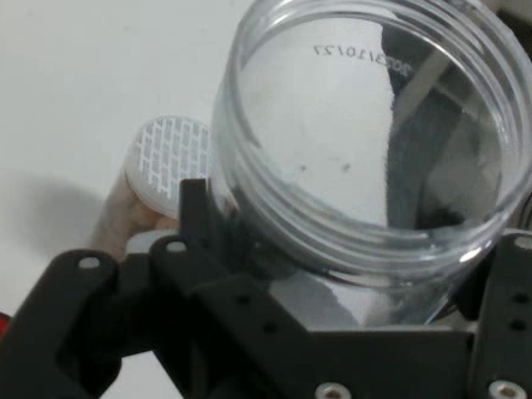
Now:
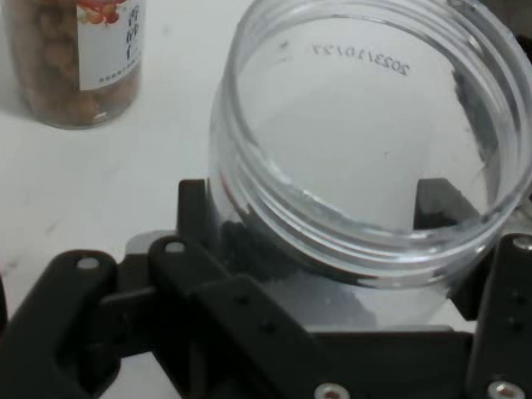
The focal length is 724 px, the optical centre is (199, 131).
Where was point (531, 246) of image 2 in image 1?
on the gripper
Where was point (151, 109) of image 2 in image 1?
hidden
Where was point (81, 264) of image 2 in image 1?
on the gripper
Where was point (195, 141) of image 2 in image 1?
hidden
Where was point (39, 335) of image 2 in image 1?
on the gripper
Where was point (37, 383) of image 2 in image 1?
on the gripper
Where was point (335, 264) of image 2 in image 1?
moved
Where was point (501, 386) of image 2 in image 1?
on the gripper
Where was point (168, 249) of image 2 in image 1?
on the gripper
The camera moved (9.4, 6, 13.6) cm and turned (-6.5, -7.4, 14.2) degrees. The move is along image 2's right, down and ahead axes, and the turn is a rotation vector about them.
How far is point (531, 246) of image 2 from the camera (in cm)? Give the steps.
In image 1: it moves with the camera, so can't triangulate
Estimated depth ≈ 13.9 cm
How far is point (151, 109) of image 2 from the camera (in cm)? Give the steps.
In image 1: hidden, so can't triangulate
Estimated depth ≈ 36.7 cm
